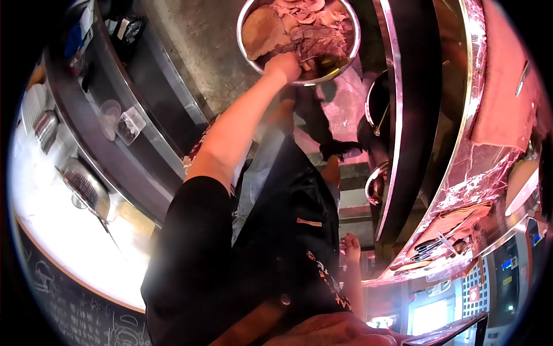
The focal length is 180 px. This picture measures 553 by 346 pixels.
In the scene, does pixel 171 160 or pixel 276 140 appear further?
pixel 171 160

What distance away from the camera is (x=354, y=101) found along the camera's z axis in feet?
2.806

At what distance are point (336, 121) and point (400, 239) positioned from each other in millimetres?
765

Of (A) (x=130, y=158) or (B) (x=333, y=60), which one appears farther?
(A) (x=130, y=158)

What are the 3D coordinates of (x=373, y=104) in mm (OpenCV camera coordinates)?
(365, -289, 599)

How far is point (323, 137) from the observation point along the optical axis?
3.652 ft

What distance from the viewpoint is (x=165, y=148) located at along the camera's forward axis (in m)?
0.715

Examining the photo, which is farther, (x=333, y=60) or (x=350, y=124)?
(x=350, y=124)

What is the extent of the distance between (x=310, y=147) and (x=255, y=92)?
0.912 meters

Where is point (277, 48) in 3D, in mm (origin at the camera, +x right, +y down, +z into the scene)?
(-13, -408, 455)

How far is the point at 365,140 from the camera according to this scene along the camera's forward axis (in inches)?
40.34

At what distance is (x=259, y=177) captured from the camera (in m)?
0.503

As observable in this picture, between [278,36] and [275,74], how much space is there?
0.226 metres

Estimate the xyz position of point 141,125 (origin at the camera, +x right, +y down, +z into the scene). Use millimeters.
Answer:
(-620, -228, 576)

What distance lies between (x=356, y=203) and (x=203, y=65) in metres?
1.642

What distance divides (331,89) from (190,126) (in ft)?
2.933

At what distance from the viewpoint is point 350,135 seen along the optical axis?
3.412 ft

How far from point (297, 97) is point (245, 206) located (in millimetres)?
737

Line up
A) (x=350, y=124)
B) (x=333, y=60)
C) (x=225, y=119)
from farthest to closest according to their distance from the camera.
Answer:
(x=350, y=124)
(x=333, y=60)
(x=225, y=119)

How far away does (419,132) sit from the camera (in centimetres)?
37.7

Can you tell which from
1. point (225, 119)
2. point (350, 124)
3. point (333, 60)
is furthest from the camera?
point (350, 124)

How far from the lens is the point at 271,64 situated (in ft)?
1.206

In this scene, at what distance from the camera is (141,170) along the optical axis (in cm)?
78.8
